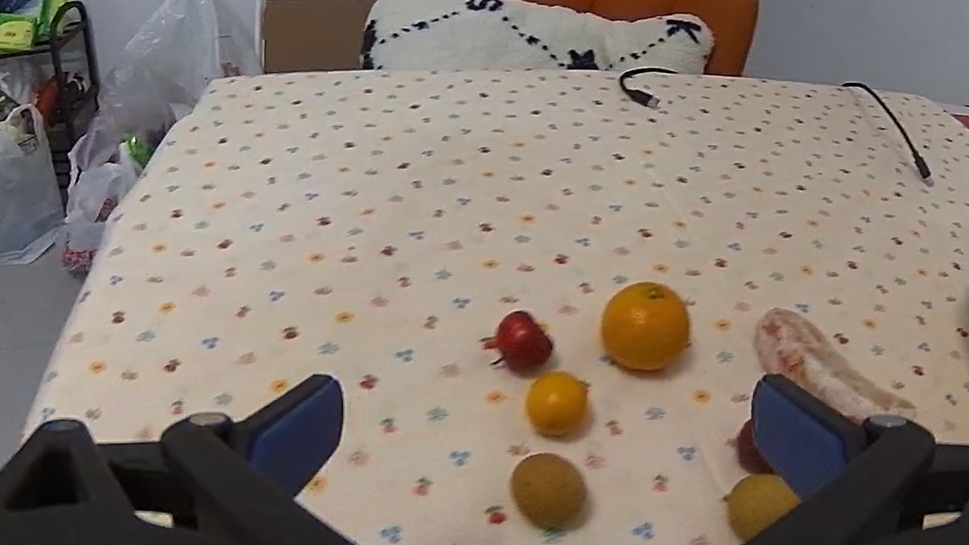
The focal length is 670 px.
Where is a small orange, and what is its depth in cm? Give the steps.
Position in the image: (556, 404)
Endpoints: (556, 371), (556, 439)
Size in pixels = 439 − 371 = 68 px
Physical size ≈ 2.6 cm
Distance = focal length × physical size / size in pixels = 670 × 2.6 / 68 = 25.6 cm
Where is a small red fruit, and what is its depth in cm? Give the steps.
Position in the image: (521, 340)
Endpoints: (500, 365), (542, 326)
Size in pixels = √((542 − 500)² + (365 − 326)²) = 57 px
Physical size ≈ 2.4 cm
Distance = focal length × physical size / size in pixels = 670 × 2.4 / 57 = 28.2 cm
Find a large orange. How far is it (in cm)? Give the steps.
Position in the image: (646, 325)
Endpoints: (645, 282), (645, 373)
Size in pixels = 373 − 282 = 91 px
Physical size ≈ 3.9 cm
Distance = focal length × physical size / size in pixels = 670 × 3.9 / 91 = 28.7 cm
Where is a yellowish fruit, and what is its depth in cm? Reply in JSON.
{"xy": [760, 505], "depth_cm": 21.1}
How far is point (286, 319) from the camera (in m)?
0.29
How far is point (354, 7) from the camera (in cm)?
153.6
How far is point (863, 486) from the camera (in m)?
0.08
